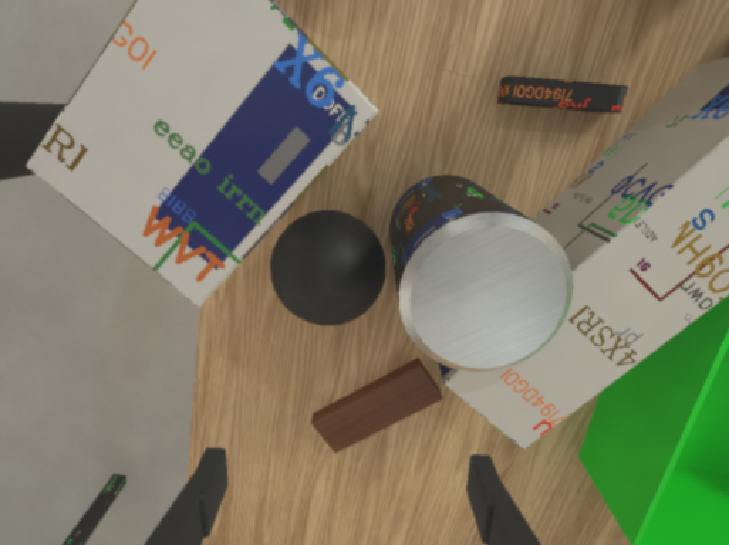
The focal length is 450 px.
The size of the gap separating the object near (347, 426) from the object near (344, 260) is 6 centimeters.
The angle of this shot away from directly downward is 19°.
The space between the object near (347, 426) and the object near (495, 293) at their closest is 6 centimeters.
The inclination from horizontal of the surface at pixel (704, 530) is 90°.
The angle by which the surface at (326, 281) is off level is 8°.
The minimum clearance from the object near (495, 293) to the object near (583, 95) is 4 centimeters.
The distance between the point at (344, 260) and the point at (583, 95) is 15 centimeters.
